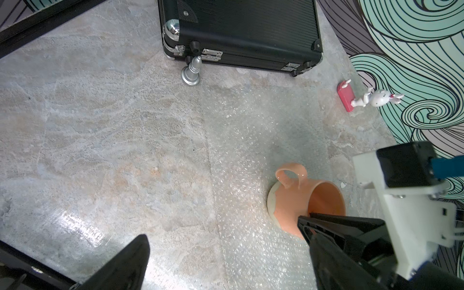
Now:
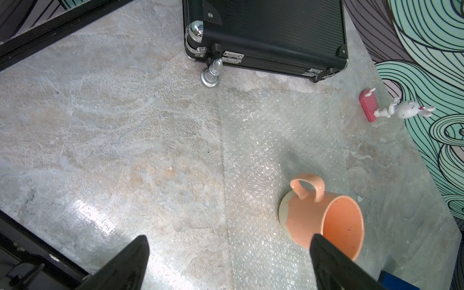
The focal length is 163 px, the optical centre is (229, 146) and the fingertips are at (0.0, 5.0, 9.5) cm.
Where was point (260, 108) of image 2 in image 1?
[242, 104]
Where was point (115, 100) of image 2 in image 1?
[93, 103]
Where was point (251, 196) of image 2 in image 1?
[239, 190]
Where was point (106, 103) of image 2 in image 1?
[84, 106]
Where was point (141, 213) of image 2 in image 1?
[129, 216]
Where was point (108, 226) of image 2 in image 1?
[94, 231]
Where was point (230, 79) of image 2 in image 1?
[211, 77]
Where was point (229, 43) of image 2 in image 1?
[207, 41]
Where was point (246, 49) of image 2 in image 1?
[224, 47]
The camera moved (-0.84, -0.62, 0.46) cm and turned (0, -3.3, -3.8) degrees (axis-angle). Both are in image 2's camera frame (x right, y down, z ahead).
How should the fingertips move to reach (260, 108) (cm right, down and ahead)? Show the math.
Match in image 1: (242, 104)
Lens distortion: small
Without the rotation = (242, 104) rotated by (0, 3.3, 3.8) degrees = (254, 105)
Shift in x = 254 - 260 = -6 px, too small to triangulate
Depth ~ 29.5 cm
Right of the camera ~ 5.7 cm
Down from the camera ~ -6.5 cm
Offset = (right, down, depth) - fingertips = (5.7, -6.5, 29.5) - (0.0, 5.0, 9.5) = (5.7, -11.5, 20.0) cm
Between the fingers? no
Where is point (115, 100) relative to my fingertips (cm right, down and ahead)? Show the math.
Match in image 1: (93, 103)
Lens distortion: small
Without the rotation = (93, 103) rotated by (0, 3.3, 3.8) degrees = (111, 97)
Shift in x = 111 - 115 = -4 px, too small to triangulate
Depth ~ 21.9 cm
Right of the camera ~ -15.3 cm
Down from the camera ~ -5.9 cm
Offset = (right, down, depth) - fingertips = (-15.3, -5.9, 21.9) - (0.0, 5.0, 9.5) = (-15.3, -10.9, 12.4) cm
Between the fingers? no
